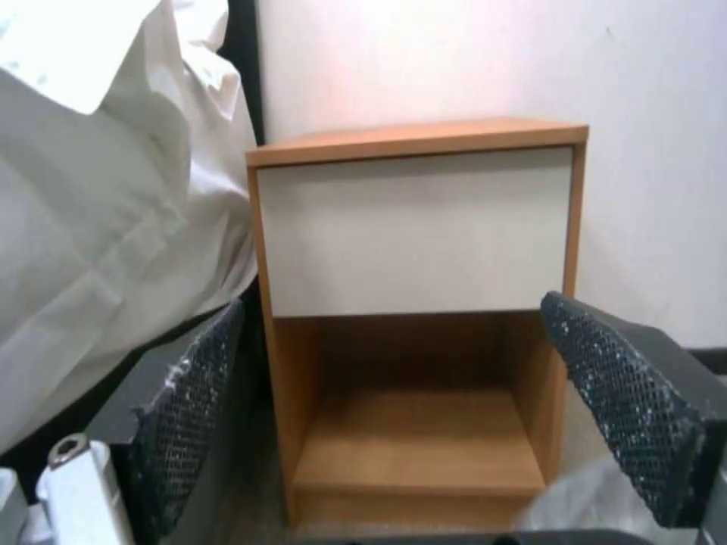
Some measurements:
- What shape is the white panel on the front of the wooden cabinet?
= The white panel is a rectangle.
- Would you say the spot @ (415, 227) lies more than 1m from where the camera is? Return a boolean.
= False
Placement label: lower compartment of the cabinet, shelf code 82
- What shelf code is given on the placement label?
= The shelf code is 82.
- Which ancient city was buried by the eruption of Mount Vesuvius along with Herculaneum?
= Pompeii was buried by the eruption of Mount Vesuvius along with Herculaneum.
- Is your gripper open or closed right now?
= My gripper is open.
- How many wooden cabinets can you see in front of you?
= There is one wooden cabinet.
